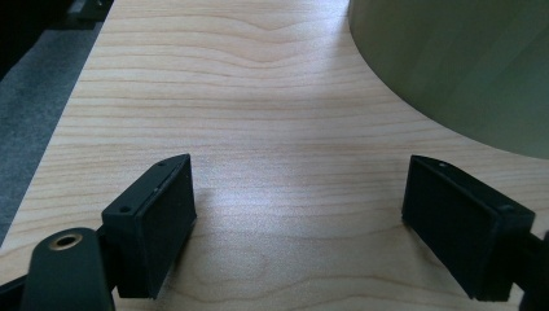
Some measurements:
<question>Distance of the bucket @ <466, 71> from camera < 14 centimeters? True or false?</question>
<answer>true</answer>
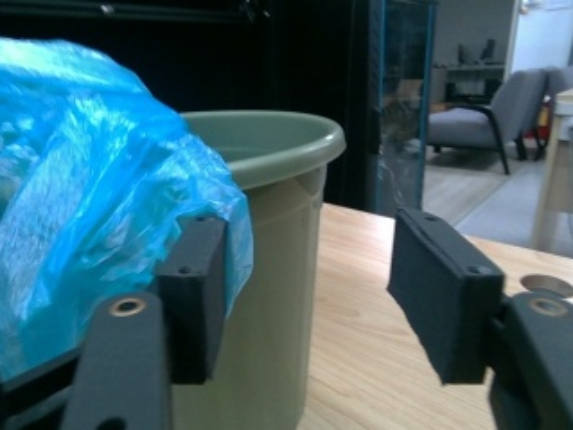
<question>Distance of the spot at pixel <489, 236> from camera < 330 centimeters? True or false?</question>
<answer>true</answer>
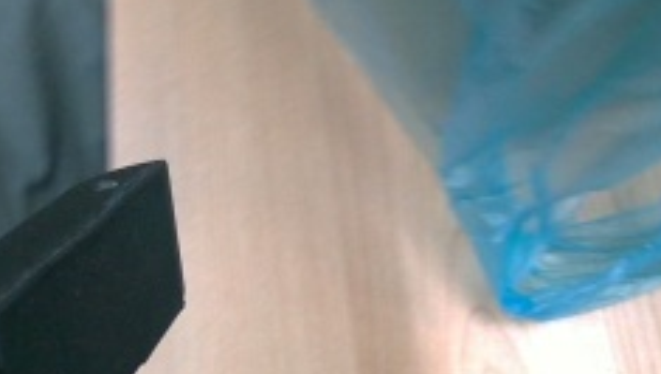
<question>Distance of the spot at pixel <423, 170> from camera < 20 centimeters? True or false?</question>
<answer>false</answer>
